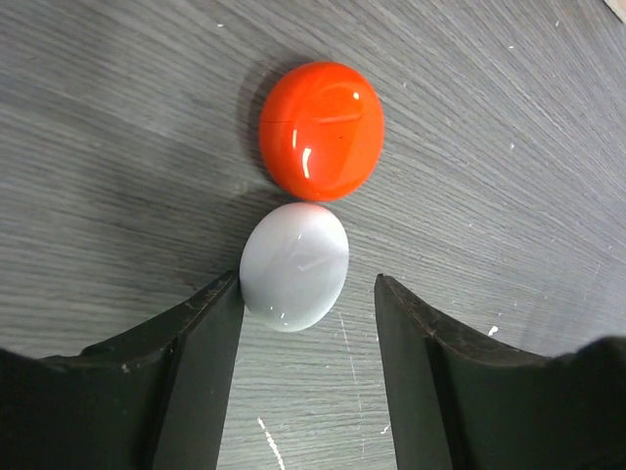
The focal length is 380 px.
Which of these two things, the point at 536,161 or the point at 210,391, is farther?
the point at 536,161

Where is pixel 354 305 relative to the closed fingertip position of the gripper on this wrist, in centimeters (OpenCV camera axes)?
(2.3, 1.8, 4.1)

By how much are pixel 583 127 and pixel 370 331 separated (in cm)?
20.9

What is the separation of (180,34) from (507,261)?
9.27 inches

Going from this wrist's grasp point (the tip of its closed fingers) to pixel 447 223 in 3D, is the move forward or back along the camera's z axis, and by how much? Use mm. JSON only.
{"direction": "forward", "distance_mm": 62}

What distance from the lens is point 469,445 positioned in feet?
0.218

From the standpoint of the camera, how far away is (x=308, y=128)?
0.415ft

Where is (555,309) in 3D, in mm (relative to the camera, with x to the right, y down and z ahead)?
(205, 62, 321)

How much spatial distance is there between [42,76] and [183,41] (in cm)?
4.0

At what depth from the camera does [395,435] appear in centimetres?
11.3

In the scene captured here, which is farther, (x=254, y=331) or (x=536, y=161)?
(x=536, y=161)

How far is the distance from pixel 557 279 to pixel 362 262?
0.698ft

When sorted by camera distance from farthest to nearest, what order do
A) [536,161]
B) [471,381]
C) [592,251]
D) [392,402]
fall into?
[592,251] > [536,161] > [392,402] > [471,381]

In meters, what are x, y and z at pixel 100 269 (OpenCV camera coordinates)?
(-0.069, 0.011, 0.124)

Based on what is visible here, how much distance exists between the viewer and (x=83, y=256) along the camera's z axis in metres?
0.120

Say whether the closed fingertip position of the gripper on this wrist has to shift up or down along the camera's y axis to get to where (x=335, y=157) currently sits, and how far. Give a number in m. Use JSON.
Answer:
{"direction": "up", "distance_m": 0.045}

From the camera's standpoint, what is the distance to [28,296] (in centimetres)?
11.5

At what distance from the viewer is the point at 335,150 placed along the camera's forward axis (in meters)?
0.134

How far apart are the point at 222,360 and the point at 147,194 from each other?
0.192ft

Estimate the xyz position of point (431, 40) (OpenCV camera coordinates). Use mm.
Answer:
(53, -87, 169)

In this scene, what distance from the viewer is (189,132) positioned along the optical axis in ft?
0.415

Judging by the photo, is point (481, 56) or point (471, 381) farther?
point (481, 56)

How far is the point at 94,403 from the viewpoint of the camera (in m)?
0.052

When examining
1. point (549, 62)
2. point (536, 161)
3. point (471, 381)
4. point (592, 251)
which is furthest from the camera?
point (592, 251)

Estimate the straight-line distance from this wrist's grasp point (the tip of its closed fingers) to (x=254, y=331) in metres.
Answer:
0.035

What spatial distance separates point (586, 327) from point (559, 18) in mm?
296

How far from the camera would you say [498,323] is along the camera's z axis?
10.82 inches
